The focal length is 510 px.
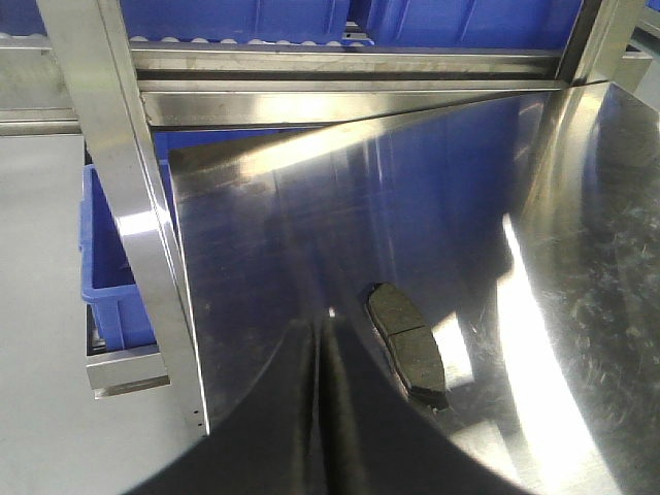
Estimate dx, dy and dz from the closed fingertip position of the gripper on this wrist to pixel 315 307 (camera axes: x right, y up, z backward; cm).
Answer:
(-0.4, -3.8, -29.5)

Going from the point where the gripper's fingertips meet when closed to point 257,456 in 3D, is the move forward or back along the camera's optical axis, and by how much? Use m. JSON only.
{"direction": "back", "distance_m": 0.055}

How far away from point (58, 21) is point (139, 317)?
52.0cm

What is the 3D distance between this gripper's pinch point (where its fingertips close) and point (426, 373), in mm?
267

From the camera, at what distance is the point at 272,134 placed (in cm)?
60.2

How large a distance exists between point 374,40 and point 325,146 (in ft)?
0.662

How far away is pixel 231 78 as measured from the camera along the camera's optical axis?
1.956 ft

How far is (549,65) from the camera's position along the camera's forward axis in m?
0.734

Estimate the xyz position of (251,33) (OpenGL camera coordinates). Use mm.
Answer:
(-88, 247, -667)

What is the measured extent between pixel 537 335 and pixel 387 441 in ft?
1.221

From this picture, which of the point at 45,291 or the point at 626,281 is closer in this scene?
the point at 626,281

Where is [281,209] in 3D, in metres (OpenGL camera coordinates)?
(-0.038, 0.014, -0.505)

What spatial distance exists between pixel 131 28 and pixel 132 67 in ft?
0.447

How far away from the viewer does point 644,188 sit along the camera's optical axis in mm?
549

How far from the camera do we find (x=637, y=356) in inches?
15.31

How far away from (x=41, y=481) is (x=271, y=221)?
2.634 feet

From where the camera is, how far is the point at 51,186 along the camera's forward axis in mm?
1483

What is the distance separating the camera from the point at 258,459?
0.214 feet

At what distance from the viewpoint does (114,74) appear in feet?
1.623

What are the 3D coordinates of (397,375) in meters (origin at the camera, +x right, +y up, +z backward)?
(0.057, -0.110, -0.371)

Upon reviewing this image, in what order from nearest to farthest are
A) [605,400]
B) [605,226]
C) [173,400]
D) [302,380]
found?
1. [302,380]
2. [605,400]
3. [605,226]
4. [173,400]

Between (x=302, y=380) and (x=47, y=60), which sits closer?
(x=302, y=380)

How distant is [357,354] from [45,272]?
4.374 feet

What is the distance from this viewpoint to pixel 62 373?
1.058 m

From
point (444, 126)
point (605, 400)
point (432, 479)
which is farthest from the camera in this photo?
point (444, 126)

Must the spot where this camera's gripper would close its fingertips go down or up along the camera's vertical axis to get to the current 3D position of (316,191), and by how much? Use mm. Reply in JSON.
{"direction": "up", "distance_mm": 64}

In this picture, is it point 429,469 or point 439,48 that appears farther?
point 439,48
